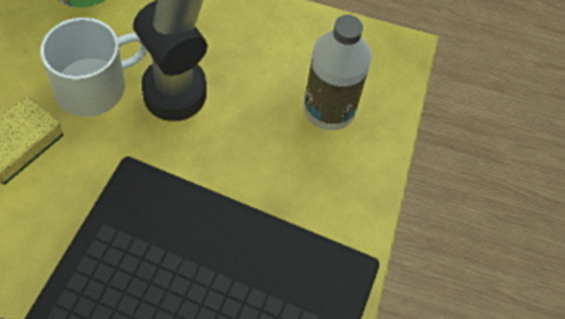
need distance the spot at pixel (119, 267) to the sponge seen at (15, 139) 0.186m
Estimate the camera's range to the bottle seen at (337, 75). 0.798m
I want to know how far the spot at pixel (106, 192) is from the spot at pixel (354, 230). 0.272m
Using depth, how far is the bottle seen at (337, 75) from the spot at pixel (344, 297)? 0.228m
How far away does the sponge seen at (15, 139) sit from the point where this was shot? 0.830m
